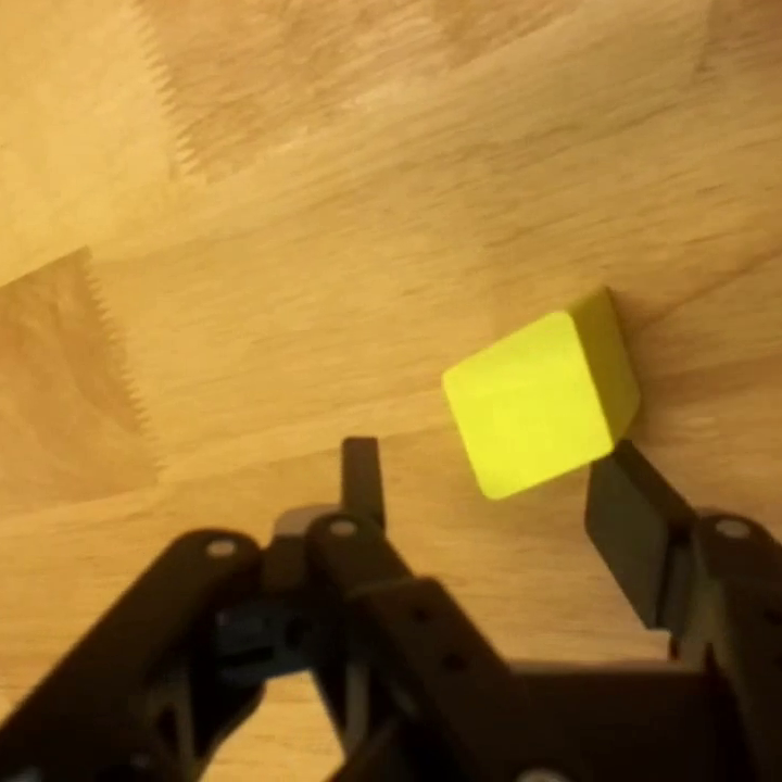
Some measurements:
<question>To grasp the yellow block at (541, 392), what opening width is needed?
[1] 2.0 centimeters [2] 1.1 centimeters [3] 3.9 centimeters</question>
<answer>3</answer>
